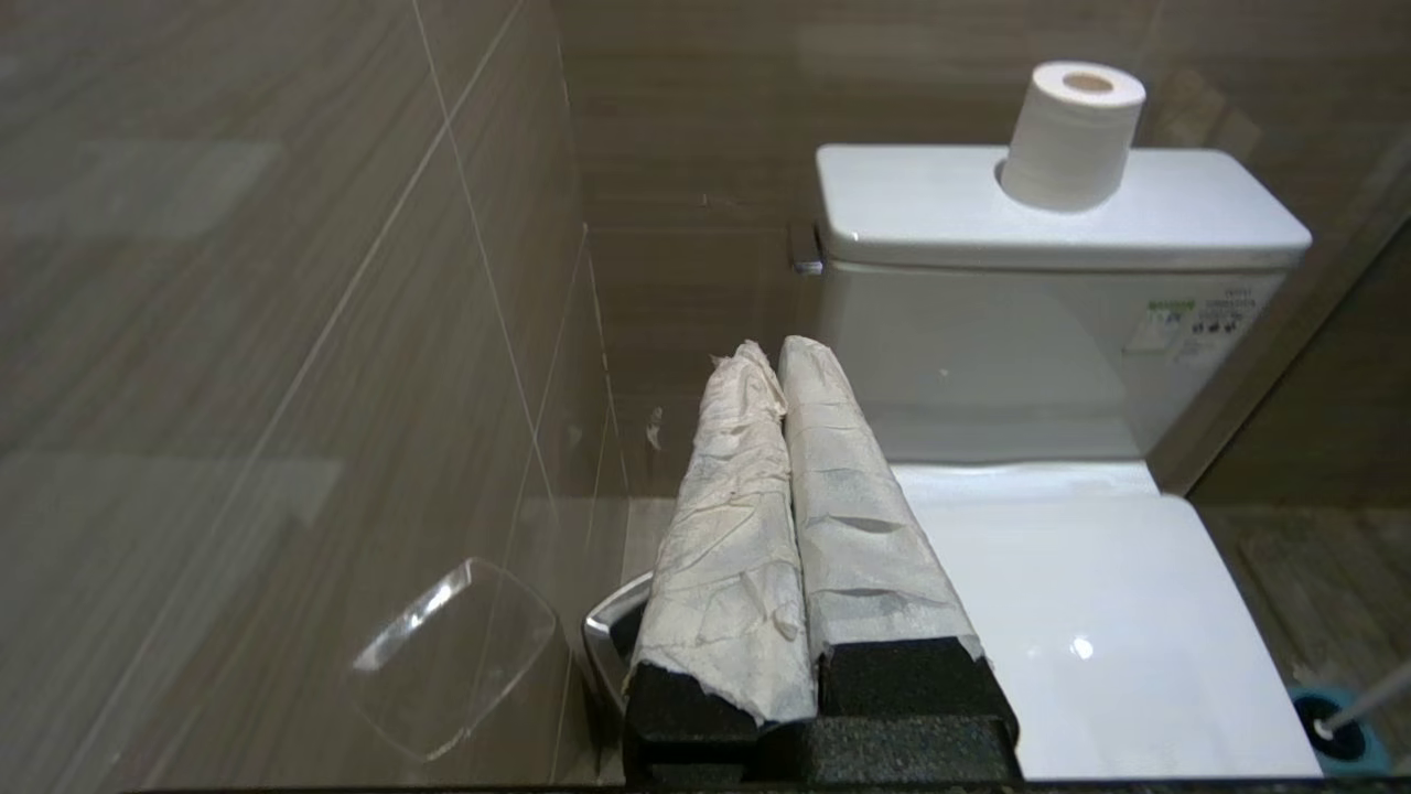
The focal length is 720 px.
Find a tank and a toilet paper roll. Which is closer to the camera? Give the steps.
Tank: at (1025, 321), depth ≈ 66.7 cm
Toilet paper roll: at (1074, 132), depth ≈ 59.7 cm
Comparison: 59.7 < 66.7
Closer to the camera: toilet paper roll
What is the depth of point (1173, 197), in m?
0.661
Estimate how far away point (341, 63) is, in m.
0.314
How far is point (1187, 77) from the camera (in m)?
0.754
